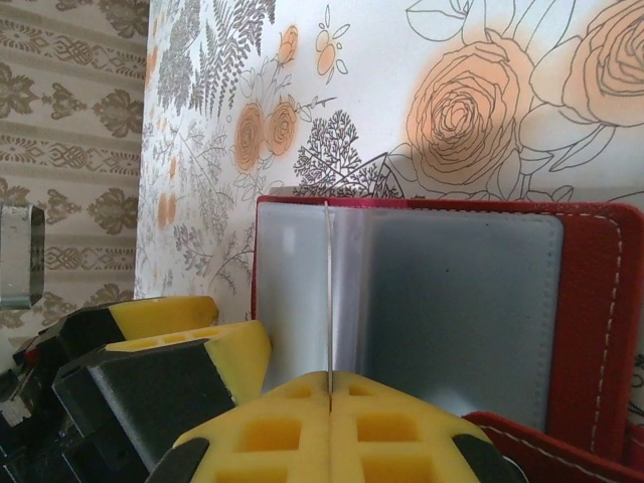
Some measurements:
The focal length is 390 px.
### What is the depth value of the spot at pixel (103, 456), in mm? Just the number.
125

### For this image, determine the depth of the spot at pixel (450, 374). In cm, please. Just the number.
9.8

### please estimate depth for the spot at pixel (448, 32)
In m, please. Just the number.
0.112

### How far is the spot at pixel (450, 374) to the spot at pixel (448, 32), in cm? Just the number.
9.4

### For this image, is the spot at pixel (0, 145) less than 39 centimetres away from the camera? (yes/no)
No.

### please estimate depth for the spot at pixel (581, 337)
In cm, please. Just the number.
7.6

